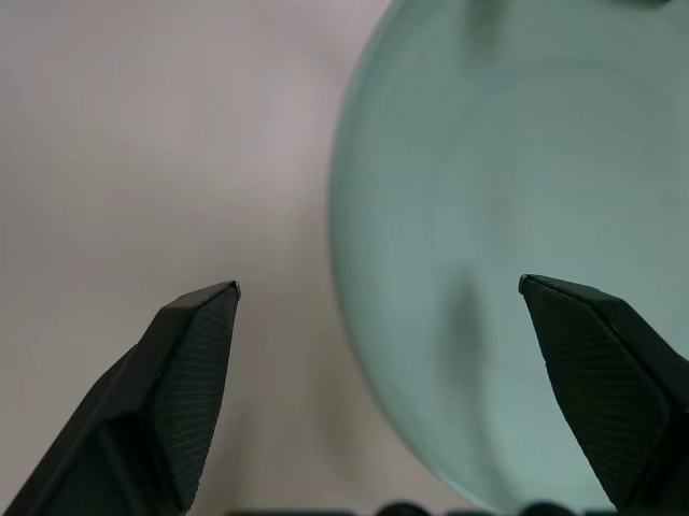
Guess how far pixel (188, 312) is from the lens. Answer in cm.

7.7

distance camera pixel (520, 255)
Answer in cm.

12.7

Can you measure pixel (520, 255) to pixel (466, 246) in cm?

1.7

Is distance camera to pixel (430, 359) smaller than 5 centimeters? Write 1 for yes and 0 for no.

0

please estimate depth for pixel (423, 210)
Answer in cm.

12.1

